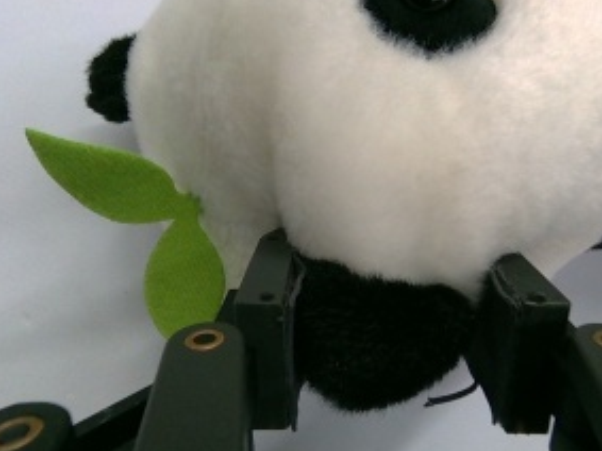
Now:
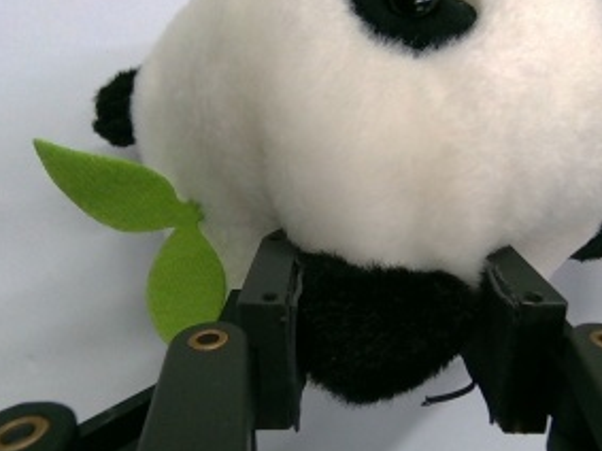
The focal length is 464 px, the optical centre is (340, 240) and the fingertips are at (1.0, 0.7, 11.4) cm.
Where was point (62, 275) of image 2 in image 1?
[58, 265]
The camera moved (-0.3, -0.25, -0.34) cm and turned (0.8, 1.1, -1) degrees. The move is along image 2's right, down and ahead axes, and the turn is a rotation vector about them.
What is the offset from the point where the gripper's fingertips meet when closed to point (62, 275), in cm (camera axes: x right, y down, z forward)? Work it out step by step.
Match in image 1: (58, 265)
Lens distortion: small
Corrected for the turn = (58, 265) rotated by (-0.8, -1.1, 1) degrees = (45, 267)
Parallax in x = 45 - 62 = -17 px
Pixels from centre = 45 - 340 = -295 px
Depth = (focal length * move right - pixels from centre * move ahead) / parallax = (464 * (-0.3) - (-295) * (-0.34)) / (-17) = (-139.2 - 100.3) / (-17) = -239.5 / (-17) = 14.1 cm
Right of the camera = (x - centre x) * depth / focal length = (62 - 340) * 14.1 / 464 = -8.4 cm
Down from the camera = (y - centre y) * depth / focal length = (275 - 240) * 14.1 / 464 = 1.1 cm
From the fingertips = (right, down, depth) - fingertips = (-8.4, 1.1, 14.1) - (1.0, 0.7, 11.4) = (-9.4, 0.4, 2.7) cm
Between the fingers? no
